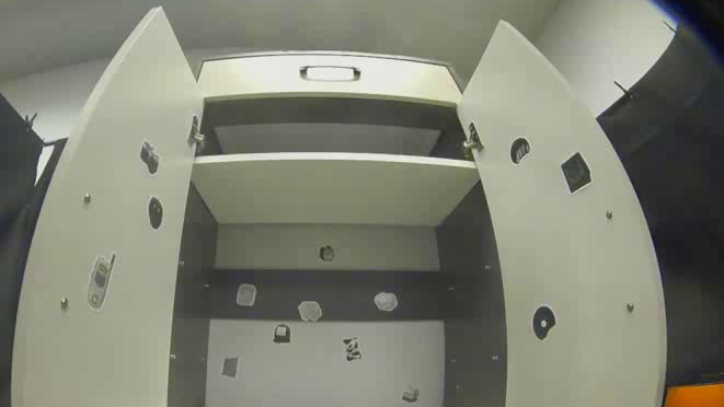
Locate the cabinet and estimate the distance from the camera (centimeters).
(330, 242), 74.7 cm

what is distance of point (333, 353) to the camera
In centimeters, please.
Somewhere near 63.0 cm.

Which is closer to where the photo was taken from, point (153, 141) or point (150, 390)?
Point (150, 390).

